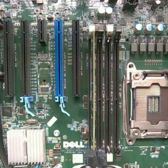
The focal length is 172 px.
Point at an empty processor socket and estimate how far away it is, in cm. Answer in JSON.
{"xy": [154, 103], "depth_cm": 21.4}
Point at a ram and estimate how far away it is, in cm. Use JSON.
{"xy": [94, 92], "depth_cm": 20.7}
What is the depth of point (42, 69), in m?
0.212
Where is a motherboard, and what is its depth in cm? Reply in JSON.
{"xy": [70, 127], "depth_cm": 21.5}
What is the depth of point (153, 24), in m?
0.211
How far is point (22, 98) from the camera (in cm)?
19.8
